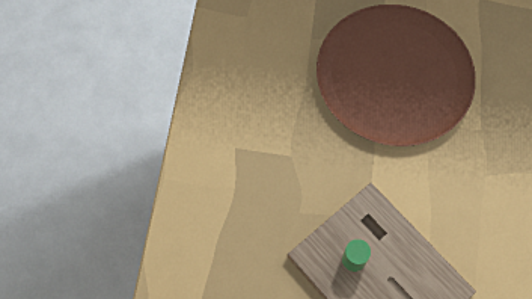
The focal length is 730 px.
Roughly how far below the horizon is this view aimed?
68 degrees
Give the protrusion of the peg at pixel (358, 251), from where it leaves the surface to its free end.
24 millimetres
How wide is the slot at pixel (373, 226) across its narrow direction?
9 millimetres
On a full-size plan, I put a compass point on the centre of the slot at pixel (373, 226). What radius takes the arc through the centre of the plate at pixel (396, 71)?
136 millimetres
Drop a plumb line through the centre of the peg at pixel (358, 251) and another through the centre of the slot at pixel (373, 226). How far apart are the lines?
30 millimetres
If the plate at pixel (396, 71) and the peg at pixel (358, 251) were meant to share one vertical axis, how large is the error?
164 millimetres
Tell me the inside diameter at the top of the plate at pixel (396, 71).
131 millimetres
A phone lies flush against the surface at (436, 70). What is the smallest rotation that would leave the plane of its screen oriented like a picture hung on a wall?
90 degrees
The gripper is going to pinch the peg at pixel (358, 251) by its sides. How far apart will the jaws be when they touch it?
18 millimetres
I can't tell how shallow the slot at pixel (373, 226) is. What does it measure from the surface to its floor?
9 millimetres
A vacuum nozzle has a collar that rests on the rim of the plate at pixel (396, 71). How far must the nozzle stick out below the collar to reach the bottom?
7 millimetres
